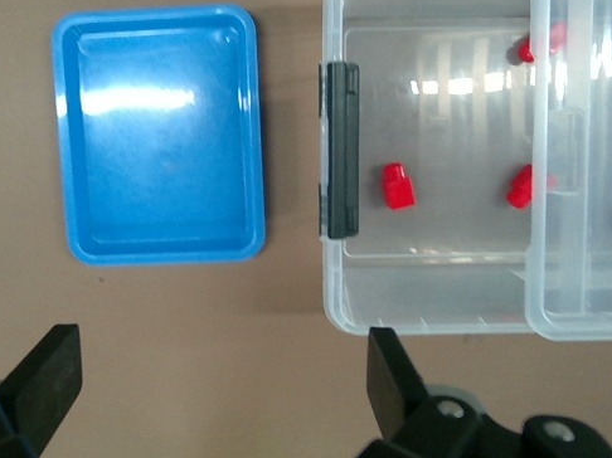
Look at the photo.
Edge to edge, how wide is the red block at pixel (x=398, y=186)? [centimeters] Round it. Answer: 4
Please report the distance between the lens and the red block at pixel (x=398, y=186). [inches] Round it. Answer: 25
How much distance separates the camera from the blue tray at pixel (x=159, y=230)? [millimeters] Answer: 674
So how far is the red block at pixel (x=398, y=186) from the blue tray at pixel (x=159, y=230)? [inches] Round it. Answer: 13
